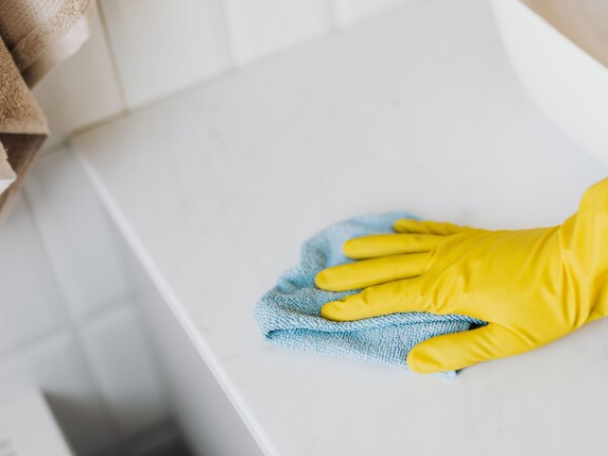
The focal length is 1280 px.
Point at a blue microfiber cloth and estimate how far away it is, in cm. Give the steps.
Position in the image: (344, 337)
Opposite edges: (276, 286), (482, 324)
Size in pixels = √((482 - 276)² + (324 - 286)²) = 209 px
Real size ≈ 13.4 cm
Distance from the camera = focal length × real size / size in pixels = 1280 × 13.4 / 209 = 82.1 cm
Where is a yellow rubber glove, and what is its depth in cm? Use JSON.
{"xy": [516, 271], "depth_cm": 81.4}
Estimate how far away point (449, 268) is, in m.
0.827
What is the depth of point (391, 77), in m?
1.029
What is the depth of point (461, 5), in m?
1.093
